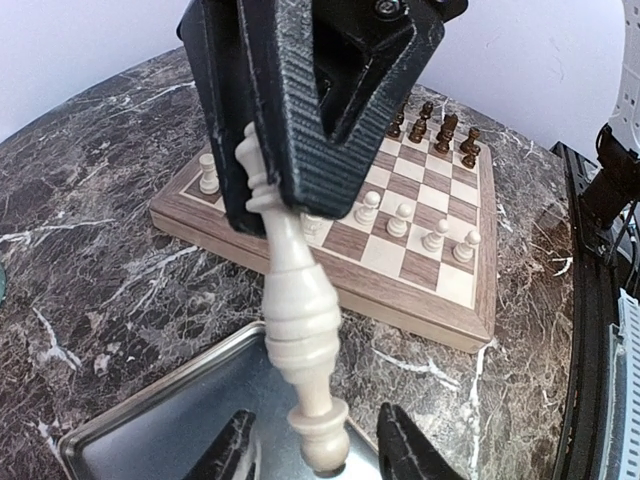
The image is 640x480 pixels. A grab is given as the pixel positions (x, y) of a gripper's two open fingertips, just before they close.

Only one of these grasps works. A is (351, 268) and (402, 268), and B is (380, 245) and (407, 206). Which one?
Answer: B

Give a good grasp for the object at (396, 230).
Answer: [[374, 223], [418, 228]]

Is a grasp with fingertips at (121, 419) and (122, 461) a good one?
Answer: No

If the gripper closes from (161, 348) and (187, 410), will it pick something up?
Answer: Yes

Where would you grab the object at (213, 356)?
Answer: [[148, 372], [167, 405]]

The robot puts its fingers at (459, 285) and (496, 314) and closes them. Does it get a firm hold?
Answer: No

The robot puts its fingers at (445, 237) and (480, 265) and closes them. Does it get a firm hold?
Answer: Yes

